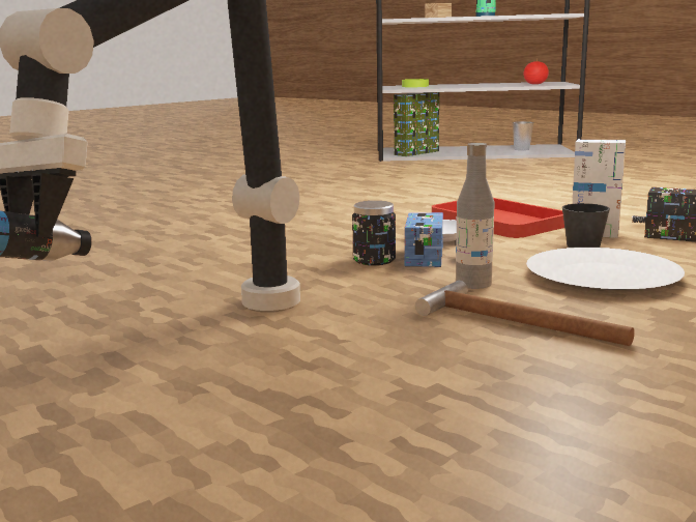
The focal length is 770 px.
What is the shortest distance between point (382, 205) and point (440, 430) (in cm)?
65.0

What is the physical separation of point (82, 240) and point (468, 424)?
0.478m

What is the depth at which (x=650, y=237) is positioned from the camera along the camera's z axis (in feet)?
5.079

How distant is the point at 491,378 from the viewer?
0.923 metres

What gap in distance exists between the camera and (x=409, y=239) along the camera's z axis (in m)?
1.376

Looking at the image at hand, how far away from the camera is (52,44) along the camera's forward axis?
817 millimetres

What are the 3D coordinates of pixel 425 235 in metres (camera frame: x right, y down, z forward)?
(0.137, -0.045, 1.370)

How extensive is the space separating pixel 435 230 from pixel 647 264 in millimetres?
367

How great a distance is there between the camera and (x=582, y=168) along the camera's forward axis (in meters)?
1.544

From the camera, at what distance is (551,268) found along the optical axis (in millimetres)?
1331

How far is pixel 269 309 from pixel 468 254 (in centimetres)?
33.4

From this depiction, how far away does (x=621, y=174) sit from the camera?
151.9 centimetres

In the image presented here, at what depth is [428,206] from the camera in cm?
189.4

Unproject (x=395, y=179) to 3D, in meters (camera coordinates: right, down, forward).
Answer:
(0.140, -0.240, 2.278)

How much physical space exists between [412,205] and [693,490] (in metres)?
1.277

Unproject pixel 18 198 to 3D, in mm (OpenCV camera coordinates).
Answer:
(-370, -70, 857)

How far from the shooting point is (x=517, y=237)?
1.574 metres

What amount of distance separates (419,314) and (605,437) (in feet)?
1.321
